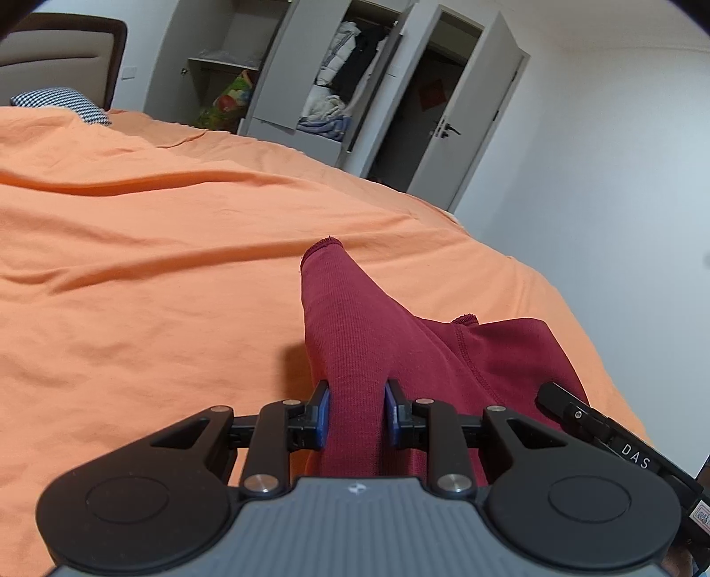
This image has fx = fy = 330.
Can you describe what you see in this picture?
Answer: My gripper is holding up a piece of maroon fabric over a bed with an orange cover, with an open wardrobe and an open door in the background.
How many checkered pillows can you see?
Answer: I can see one checkered pillow.
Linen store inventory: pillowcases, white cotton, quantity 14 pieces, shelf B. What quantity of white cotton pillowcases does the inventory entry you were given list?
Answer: The entry lists 14 pieces.
How far is the surface at <302, 160> from me, looking through this camera?
Answer: roughly 4.4 feet
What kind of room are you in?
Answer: A bedroom.
Estimate the camera's range to the surface at <573, 235>.
Answer: roughly 5.9 feet
